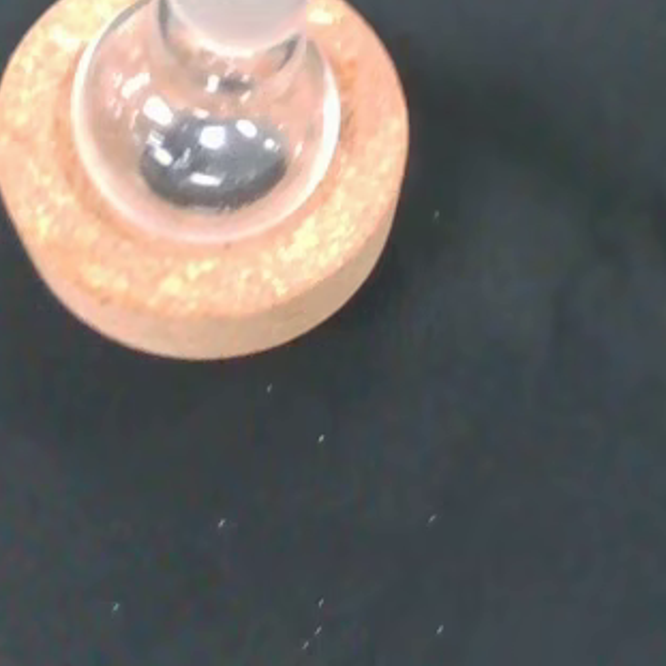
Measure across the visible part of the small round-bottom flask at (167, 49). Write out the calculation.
True size ≈ 4.2 cm
Opposite edges: (88, 49), (315, 49)
Size in pixels = 315 − 88 = 227 px
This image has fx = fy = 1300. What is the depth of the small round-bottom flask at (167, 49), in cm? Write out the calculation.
Depth = focal length × true size / size in pixels = 1300 × 4.2 / 227 = 24.1 cm
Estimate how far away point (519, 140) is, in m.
0.297
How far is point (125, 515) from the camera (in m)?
0.251
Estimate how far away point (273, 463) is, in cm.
25.9
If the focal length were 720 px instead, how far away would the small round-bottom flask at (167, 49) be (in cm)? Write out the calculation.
Depth = focal length × true size / size in pixels = 720 × 4.2 / 227 = 13.3 cm
